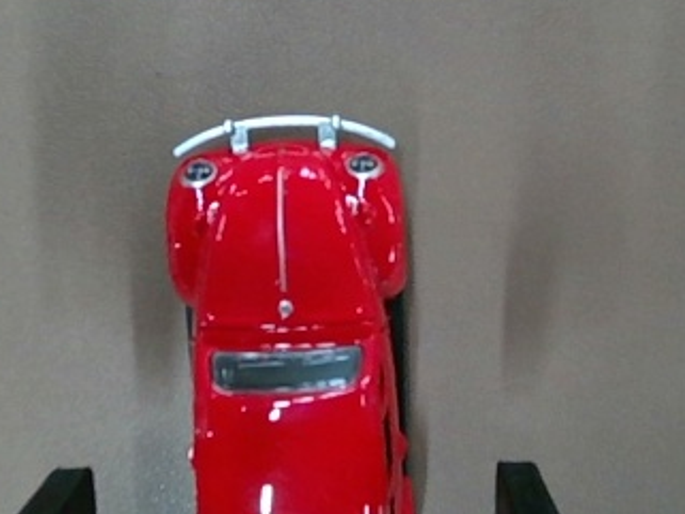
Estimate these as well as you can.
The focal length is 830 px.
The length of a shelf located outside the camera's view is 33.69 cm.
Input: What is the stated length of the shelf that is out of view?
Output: 33.69 cm
Input: Work out which of the toy located at (291,408) and pixel (107,459) is closer to the camera.
Output: The toy located at (291,408) is in front.
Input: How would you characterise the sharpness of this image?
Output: Slightly soft, with low detail.
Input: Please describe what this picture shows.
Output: The picture shows a glossy red toy car with a pale front bumper, viewed from above on a plain surface, with two dark gripper tips visible at the bottom edge.
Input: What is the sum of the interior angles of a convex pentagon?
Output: The interior angles of a convex pentagon sum to 540 degrees.
Input: What distance is pixel (306,137) from the camera at?
Output: It's about 16.6 centimeters away.
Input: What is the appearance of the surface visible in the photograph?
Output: It is a plain, greyish-brown surface with some faint darker patches.
Input: how far is pixel (257,207) from the toy located at (291,408) in real life
Output: 3.5 centimeters or so.
Input: What depth does the camera see pixel (257,207) at?
Output: About 14.3 centimeters from the camera.
